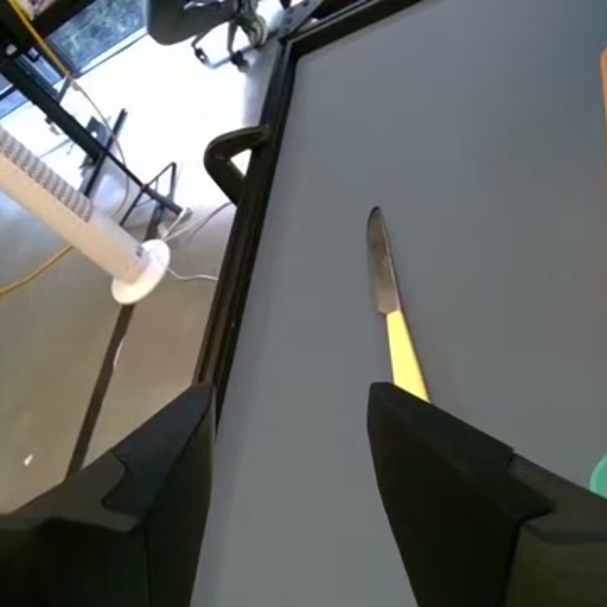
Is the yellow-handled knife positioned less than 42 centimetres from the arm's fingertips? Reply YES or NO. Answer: YES
